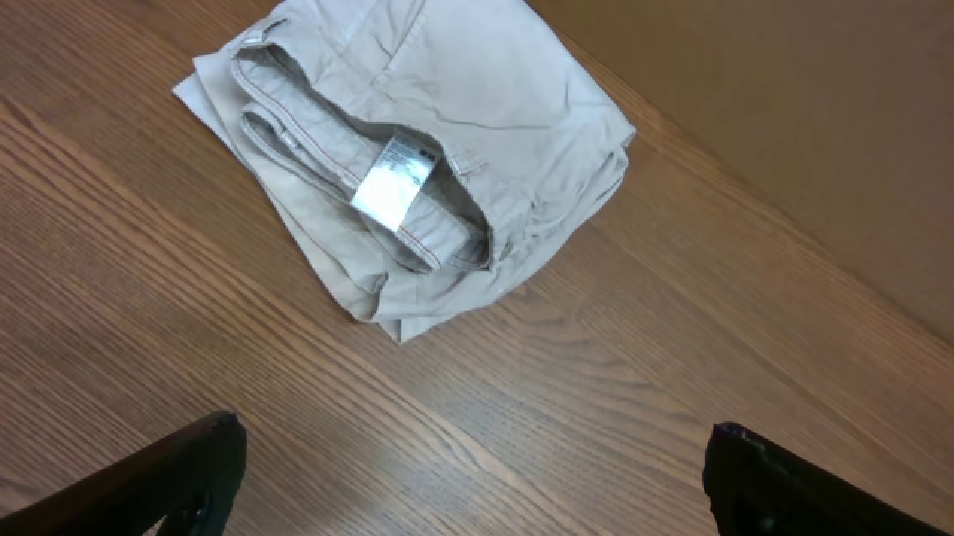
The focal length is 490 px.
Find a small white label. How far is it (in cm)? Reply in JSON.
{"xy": [389, 188], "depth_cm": 33.4}
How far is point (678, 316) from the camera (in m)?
0.43
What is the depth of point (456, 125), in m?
0.36
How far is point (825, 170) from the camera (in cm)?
44.9
